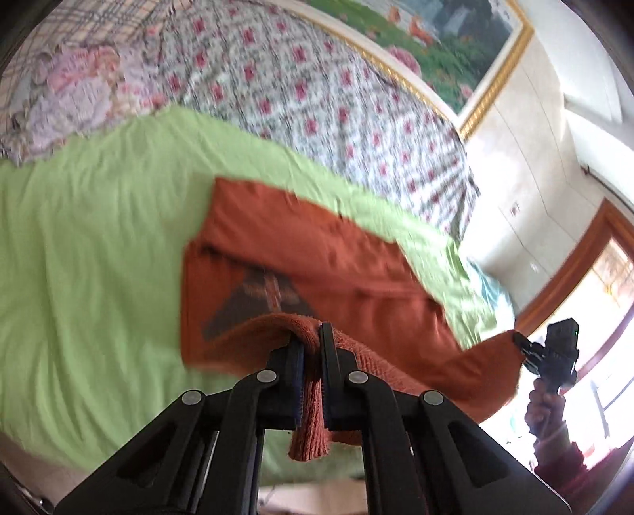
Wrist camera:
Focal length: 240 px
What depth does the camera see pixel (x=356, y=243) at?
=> Approx. 54.8 cm.
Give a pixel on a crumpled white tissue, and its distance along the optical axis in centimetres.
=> I can't answer that: there isn't a crumpled white tissue in the photo.
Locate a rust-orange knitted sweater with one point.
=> (x=317, y=253)
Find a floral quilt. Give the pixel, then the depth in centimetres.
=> (x=317, y=99), 55.2 cm
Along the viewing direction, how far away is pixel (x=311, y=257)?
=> Approx. 37.7 cm.
